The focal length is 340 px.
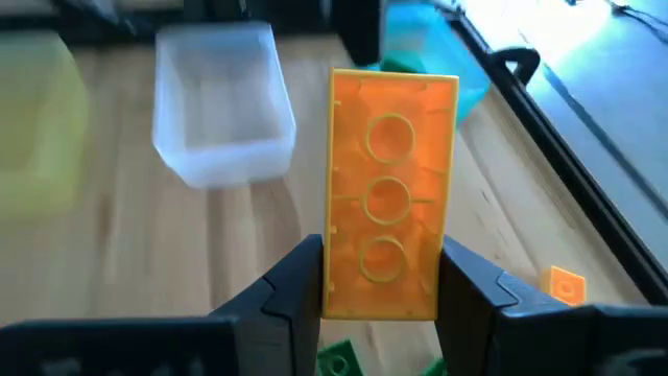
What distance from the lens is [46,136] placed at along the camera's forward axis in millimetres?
295

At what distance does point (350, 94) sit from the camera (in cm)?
8.7

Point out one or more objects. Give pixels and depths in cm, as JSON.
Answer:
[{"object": "orange-yellow brick", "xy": [394, 237], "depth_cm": 8.9}]

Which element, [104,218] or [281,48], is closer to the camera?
[104,218]

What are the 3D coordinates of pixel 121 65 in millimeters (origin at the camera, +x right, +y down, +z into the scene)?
(-288, -164, 441)

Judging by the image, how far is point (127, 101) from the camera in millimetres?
407

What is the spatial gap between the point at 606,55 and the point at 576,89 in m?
0.548

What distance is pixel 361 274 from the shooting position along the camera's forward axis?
89 millimetres

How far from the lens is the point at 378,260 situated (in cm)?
8.9

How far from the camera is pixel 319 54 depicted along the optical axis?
0.496m

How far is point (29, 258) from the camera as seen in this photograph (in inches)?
11.59

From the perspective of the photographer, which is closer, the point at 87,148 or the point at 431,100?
the point at 431,100

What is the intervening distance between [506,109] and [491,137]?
0.068 metres

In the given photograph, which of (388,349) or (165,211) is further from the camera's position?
(165,211)

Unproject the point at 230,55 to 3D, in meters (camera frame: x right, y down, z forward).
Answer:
(-0.138, -0.168, 0.424)

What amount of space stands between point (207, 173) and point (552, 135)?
420 mm

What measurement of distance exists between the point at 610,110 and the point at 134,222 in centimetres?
250.3

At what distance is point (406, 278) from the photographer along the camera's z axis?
8.9 cm
